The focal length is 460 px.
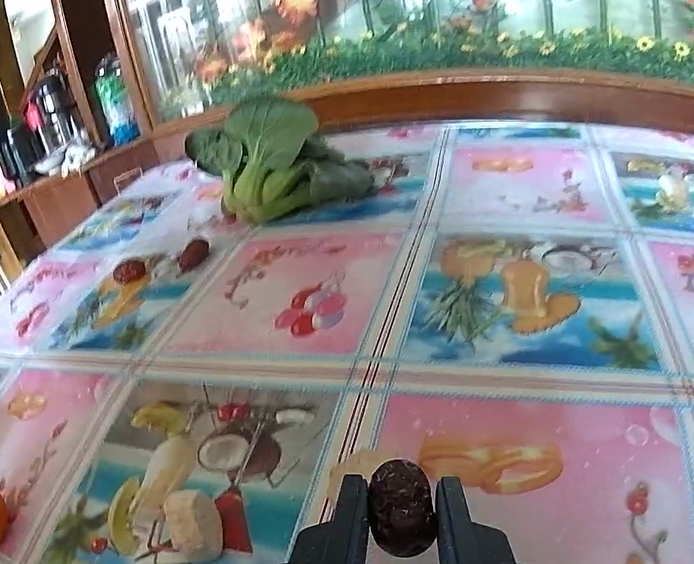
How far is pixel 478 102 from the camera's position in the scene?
1048mm

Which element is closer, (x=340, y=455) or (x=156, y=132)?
(x=340, y=455)

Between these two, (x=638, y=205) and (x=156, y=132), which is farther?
(x=156, y=132)

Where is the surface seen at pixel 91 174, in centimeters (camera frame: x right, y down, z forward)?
(-82.2, -38.0, 129.0)

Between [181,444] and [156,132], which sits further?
[156,132]

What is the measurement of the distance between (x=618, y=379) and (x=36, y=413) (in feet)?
1.073

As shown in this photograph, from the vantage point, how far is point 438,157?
16.04 inches

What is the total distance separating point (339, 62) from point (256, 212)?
0.963 meters

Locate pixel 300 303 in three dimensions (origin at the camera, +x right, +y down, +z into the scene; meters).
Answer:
(-0.027, 0.012, 0.263)

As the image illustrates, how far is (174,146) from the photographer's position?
4.358 ft

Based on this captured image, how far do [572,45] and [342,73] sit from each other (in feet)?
1.978

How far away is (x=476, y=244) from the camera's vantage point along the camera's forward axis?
0.927 ft

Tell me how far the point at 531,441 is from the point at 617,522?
0.046 meters

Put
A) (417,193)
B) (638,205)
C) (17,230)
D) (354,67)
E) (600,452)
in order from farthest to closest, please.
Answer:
1. (17,230)
2. (354,67)
3. (417,193)
4. (638,205)
5. (600,452)

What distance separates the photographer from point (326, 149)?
0.363 meters

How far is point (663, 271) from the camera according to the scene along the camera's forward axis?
226 millimetres

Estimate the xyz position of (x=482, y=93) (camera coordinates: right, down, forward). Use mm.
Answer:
(314, -479, 1033)

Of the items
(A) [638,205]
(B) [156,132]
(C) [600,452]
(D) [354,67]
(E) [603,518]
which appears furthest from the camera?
(B) [156,132]

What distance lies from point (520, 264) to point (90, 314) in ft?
1.024

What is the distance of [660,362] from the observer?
0.170 m

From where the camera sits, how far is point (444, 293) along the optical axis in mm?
243

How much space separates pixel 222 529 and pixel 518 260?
21.3 cm

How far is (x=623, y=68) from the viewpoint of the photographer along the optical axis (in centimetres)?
93.7
